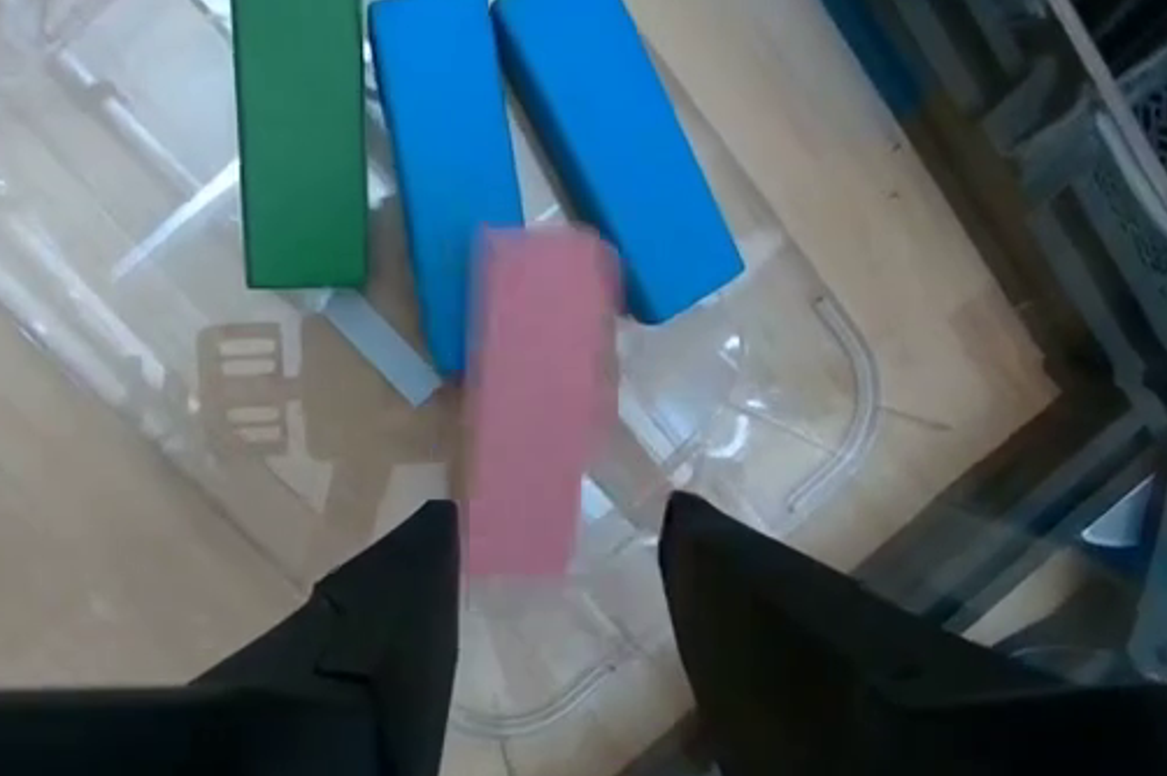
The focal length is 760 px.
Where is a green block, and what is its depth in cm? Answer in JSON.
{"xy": [303, 131], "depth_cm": 14.6}
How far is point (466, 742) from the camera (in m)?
0.19
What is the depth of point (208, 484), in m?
0.17
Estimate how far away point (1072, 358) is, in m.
0.19
